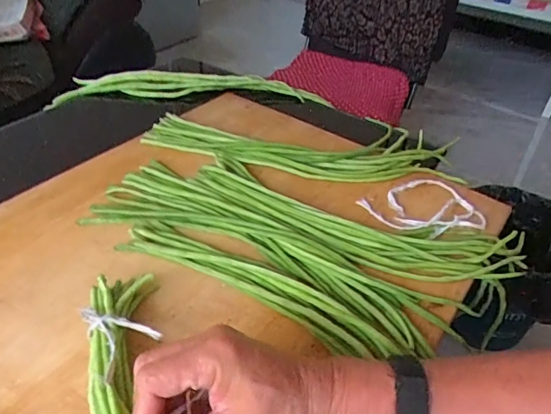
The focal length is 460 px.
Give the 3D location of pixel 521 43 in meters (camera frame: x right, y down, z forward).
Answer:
(1.285, -0.857, 2.424)

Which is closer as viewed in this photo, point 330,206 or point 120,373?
point 120,373

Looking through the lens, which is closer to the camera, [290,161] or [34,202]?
[34,202]

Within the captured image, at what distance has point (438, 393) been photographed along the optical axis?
12.21 inches

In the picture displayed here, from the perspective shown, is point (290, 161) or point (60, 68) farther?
point (60, 68)

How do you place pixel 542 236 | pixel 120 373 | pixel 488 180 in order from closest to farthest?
1. pixel 120 373
2. pixel 542 236
3. pixel 488 180

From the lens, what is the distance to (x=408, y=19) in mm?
1377

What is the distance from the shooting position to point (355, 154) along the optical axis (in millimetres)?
661

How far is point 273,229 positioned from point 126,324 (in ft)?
0.628

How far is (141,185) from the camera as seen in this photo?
1.927 ft

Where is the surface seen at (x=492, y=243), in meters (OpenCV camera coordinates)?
(0.256, 0.042, 0.546)

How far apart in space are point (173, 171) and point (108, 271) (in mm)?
175

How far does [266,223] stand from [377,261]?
13.1 centimetres

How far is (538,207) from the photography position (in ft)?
3.227

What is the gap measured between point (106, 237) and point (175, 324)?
0.473 ft

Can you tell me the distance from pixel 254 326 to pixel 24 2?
106.3cm

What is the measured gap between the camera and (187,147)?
0.668m

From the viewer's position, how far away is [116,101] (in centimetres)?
84.2

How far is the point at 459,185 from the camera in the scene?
2.098ft

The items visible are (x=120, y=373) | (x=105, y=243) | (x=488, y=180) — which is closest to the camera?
(x=120, y=373)

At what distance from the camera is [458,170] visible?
1.741 meters

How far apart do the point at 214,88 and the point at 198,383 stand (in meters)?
0.650

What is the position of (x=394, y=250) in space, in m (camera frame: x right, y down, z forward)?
(0.133, 0.048, 0.516)
